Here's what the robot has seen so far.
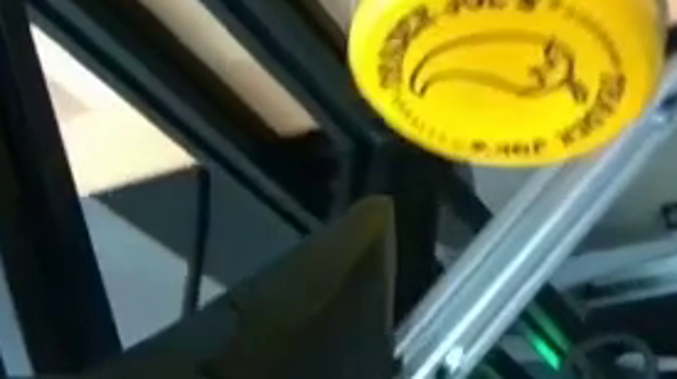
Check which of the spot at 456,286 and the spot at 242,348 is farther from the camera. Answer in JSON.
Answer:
{"estimate": "spot at 456,286"}
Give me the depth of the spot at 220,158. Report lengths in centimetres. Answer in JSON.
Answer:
{"estimate_cm": 30.4}
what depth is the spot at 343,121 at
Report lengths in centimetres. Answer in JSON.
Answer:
{"estimate_cm": 27.8}
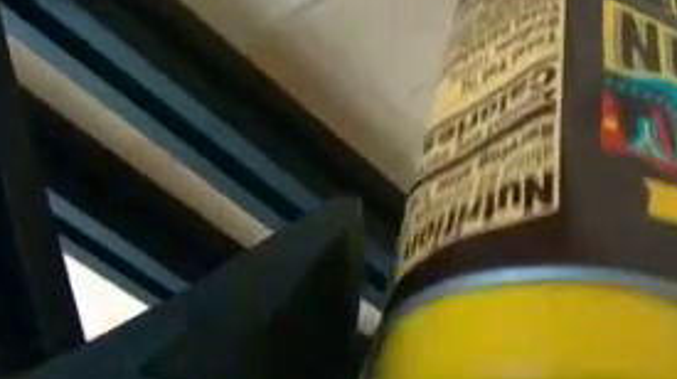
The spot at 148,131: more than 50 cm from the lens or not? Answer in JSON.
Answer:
{"estimate": false}
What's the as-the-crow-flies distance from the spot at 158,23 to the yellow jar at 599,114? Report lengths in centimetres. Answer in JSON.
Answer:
{"estimate_cm": 11.5}
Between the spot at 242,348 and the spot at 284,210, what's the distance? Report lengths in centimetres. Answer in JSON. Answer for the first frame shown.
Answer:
{"estimate_cm": 24.1}
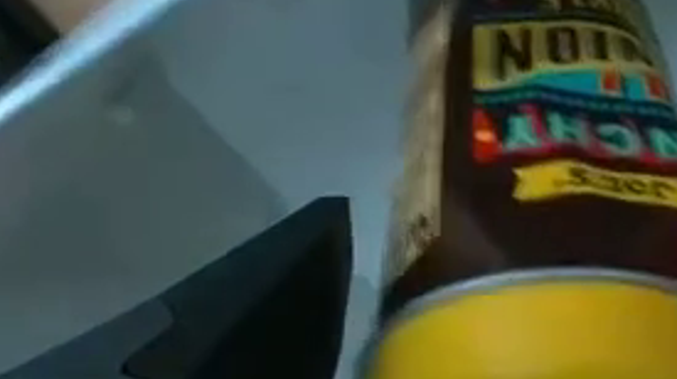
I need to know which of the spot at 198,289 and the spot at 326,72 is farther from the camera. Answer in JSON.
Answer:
{"estimate": "spot at 326,72"}
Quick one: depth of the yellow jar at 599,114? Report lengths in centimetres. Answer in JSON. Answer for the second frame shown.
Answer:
{"estimate_cm": 9.2}
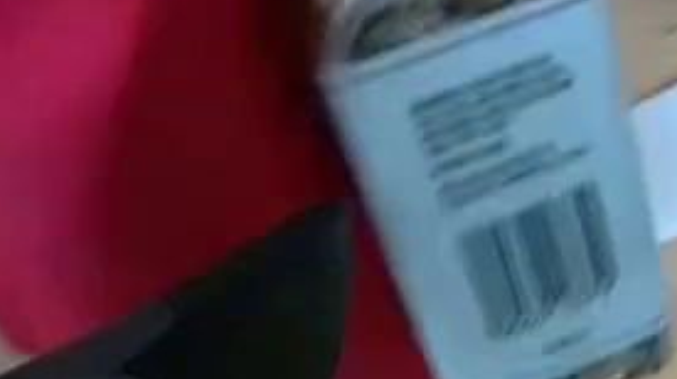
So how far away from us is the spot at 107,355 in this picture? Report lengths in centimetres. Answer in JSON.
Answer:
{"estimate_cm": 6.9}
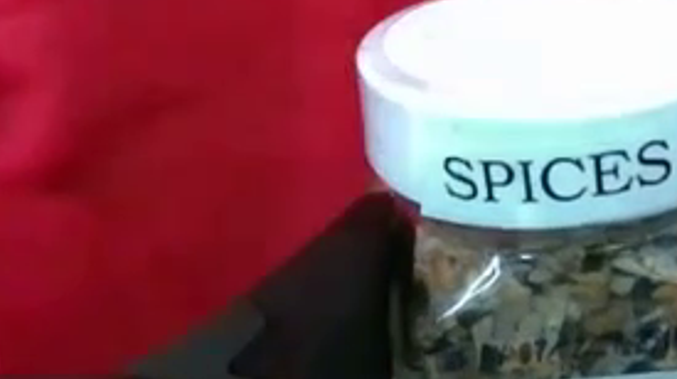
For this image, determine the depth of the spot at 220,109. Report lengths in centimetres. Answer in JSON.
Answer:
{"estimate_cm": 14.3}
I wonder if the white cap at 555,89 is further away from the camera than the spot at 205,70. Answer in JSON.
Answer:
{"estimate": false}
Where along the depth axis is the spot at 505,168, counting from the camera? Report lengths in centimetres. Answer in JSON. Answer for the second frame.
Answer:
{"estimate_cm": 9.1}
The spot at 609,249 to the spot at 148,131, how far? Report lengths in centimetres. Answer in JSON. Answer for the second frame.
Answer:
{"estimate_cm": 13.2}
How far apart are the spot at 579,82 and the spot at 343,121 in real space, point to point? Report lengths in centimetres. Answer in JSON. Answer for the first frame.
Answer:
{"estimate_cm": 16.3}
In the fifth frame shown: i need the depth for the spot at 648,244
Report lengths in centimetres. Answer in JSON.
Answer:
{"estimate_cm": 8.0}
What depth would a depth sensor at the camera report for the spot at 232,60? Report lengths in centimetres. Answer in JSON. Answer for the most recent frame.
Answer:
{"estimate_cm": 14.1}
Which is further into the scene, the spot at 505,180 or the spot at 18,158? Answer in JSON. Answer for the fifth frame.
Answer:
{"estimate": "spot at 18,158"}
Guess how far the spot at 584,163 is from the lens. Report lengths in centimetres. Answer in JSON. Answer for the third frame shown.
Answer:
{"estimate_cm": 8.8}
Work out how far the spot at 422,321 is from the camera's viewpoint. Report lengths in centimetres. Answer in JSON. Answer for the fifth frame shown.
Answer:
{"estimate_cm": 8.9}
